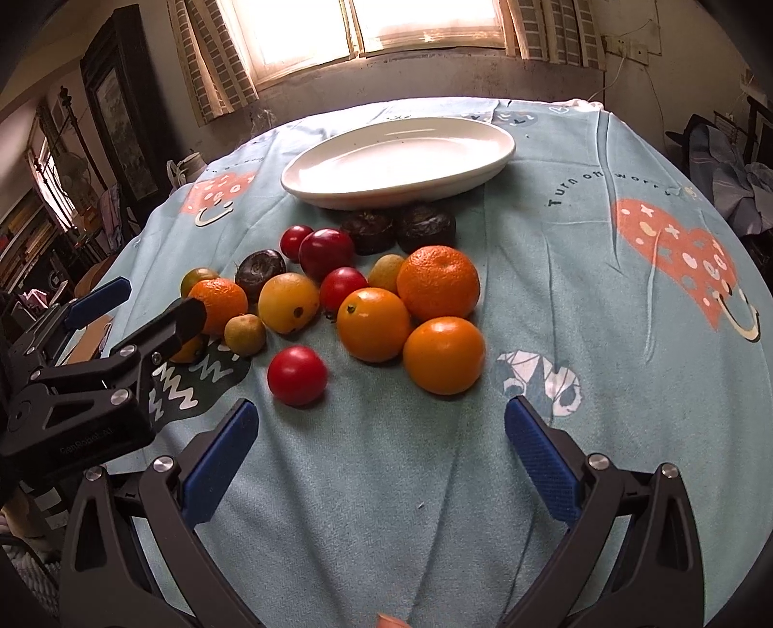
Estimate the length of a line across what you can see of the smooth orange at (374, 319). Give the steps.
Physical size ≈ 3.6 cm
Endpoints: (356, 357), (389, 291)
Size in the image = √((389 - 356)² + (357 - 291)²) = 74 px
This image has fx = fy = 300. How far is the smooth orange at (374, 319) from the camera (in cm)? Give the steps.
Depth = focal length · physical size / size in the image = 300 · 3.6 / 74 = 14.6 cm
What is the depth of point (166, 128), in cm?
104.8
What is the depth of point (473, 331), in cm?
12.5
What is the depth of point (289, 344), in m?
0.18
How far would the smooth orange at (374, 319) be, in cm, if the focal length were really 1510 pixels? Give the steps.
Depth = focal length · physical size / size in the image = 1510 · 3.6 / 74 = 73.5 cm
